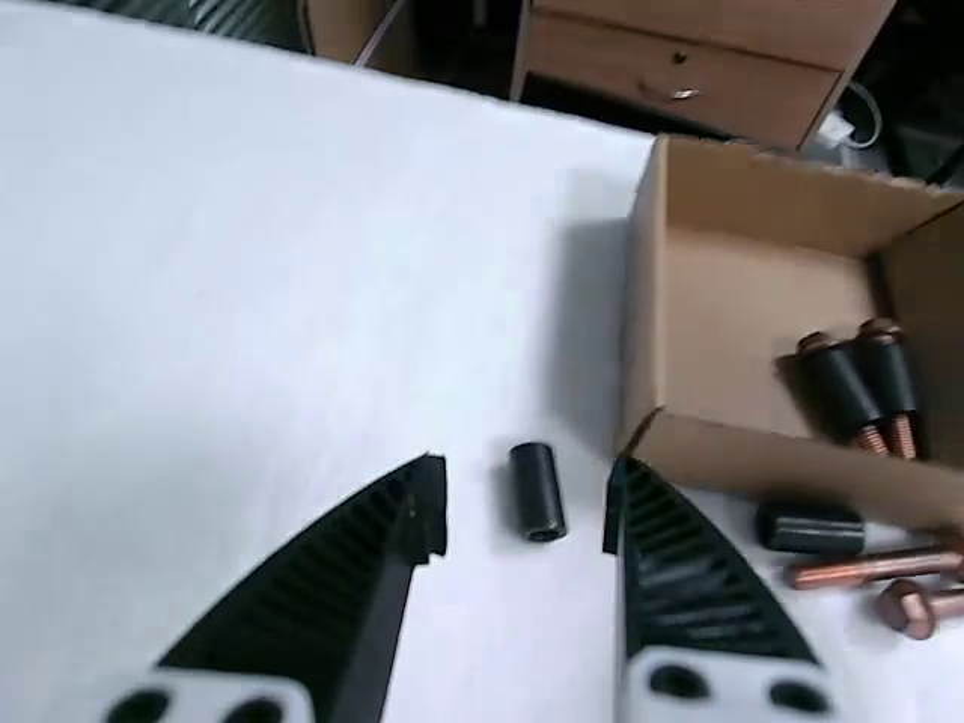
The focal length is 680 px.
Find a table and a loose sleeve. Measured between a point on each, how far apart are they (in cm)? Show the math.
Table: at (228, 226), depth ~ 33.3 cm
Loose sleeve: at (535, 491), depth ~ 24.9 cm
Offset across the image ~ 18.3 cm
Depth offset = 33.3 - 24.9 = 8.4 cm
Total distance = sqrt(offset across the image**2 + depth offset**2) = sqrt(18.3**2 + 8.4**2) = 20.1 cm
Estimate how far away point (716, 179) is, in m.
0.341
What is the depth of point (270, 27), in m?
1.006
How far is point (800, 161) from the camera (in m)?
0.327
